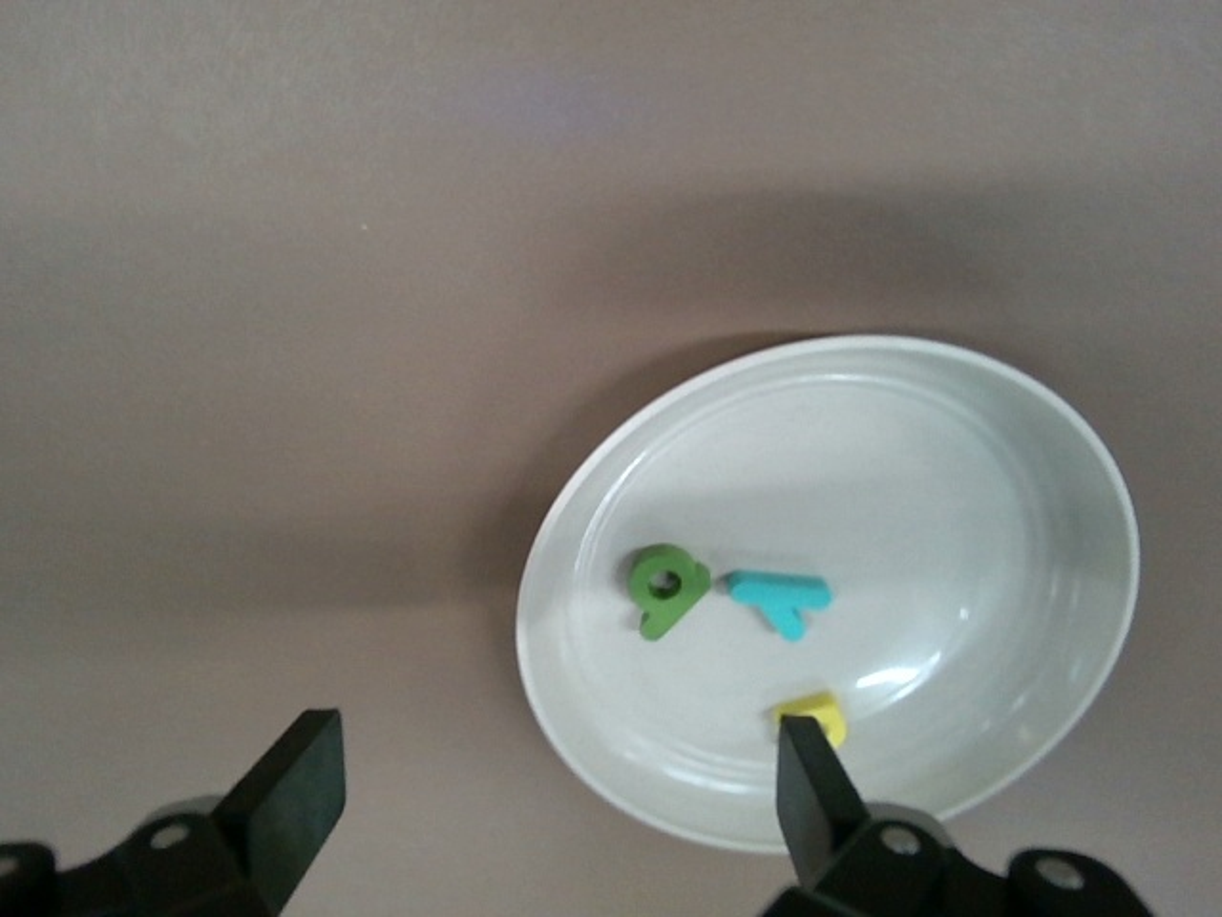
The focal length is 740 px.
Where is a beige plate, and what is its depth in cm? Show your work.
Position in the image: (1032, 442)
Endpoints: (516, 652), (1137, 528)
Size in the image = √((1137 − 516)² + (652 − 528)²) = 633 px
Actual size ≈ 19.7 cm
Distance = focal length × actual size ÷ size in the image = 740 × 19.7 ÷ 633 = 23.0 cm
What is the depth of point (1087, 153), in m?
0.20
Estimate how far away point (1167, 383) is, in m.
0.23
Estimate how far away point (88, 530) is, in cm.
24.4
